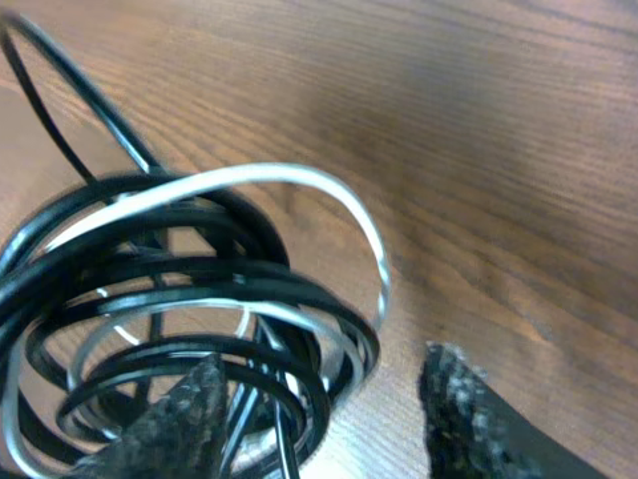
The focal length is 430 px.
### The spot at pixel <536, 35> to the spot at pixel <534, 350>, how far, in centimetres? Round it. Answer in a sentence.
The distance separating the spot at pixel <536, 35> and the spot at pixel <534, 350> is roughly 22 cm.

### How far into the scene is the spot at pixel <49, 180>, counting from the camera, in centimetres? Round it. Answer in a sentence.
The estimated depth of the spot at pixel <49, 180> from the camera is 44 cm.

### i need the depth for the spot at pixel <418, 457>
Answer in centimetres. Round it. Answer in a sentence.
The spot at pixel <418, 457> sits 24 cm from the camera.

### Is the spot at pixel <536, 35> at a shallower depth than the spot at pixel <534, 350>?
No

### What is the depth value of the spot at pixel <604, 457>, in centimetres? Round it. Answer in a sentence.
Along the camera's viewing axis, the spot at pixel <604, 457> is 21 cm out.

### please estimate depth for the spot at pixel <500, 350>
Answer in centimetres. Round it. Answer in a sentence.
The spot at pixel <500, 350> sits 24 cm from the camera.

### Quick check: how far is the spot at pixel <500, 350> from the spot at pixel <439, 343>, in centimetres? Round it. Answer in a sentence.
Taking depth into account, the spot at pixel <500, 350> and the spot at pixel <439, 343> are 3 cm apart.

